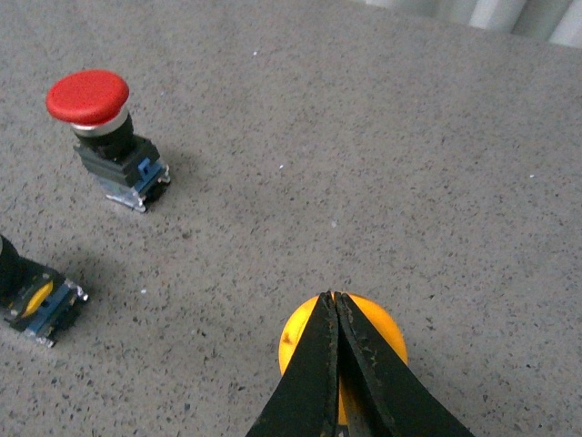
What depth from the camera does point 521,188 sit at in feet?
0.811

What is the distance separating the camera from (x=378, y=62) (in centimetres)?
33.3

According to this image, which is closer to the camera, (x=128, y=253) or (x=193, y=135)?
(x=128, y=253)

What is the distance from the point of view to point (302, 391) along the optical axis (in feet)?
0.209

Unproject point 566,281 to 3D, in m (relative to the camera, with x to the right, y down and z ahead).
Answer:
(0.159, 0.034, 0.208)

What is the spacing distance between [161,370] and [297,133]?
0.186 m

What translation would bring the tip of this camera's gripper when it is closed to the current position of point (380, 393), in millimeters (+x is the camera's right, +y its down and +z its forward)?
(8, 7, -37)

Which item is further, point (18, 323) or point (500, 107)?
point (500, 107)

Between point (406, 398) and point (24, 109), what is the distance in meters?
0.347

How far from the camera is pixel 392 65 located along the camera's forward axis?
0.331 m

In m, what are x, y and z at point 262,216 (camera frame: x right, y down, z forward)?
(-0.019, -0.004, 0.232)

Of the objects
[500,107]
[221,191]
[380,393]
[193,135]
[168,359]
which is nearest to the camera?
[380,393]

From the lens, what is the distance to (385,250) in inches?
8.59

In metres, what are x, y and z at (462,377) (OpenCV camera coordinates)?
(0.085, 0.076, 0.178)

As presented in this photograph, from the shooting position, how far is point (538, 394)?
0.570 ft

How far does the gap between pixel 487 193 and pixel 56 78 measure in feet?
1.183

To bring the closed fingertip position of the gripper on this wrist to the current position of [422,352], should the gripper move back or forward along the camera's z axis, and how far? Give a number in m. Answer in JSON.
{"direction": "forward", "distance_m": 0.084}

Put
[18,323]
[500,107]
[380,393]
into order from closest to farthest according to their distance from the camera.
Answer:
[380,393] → [18,323] → [500,107]

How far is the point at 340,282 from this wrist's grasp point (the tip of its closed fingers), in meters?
0.108

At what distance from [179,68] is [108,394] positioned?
10.62 inches

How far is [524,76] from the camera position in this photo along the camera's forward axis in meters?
0.323

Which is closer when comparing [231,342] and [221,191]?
[231,342]

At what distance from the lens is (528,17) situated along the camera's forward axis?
0.380m

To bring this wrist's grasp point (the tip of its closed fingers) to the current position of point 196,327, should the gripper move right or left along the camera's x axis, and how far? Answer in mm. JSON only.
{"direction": "left", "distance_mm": 58}

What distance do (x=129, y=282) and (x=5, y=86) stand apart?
235 millimetres

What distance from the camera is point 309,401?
6.2 cm

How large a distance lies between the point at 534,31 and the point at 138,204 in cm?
43.4
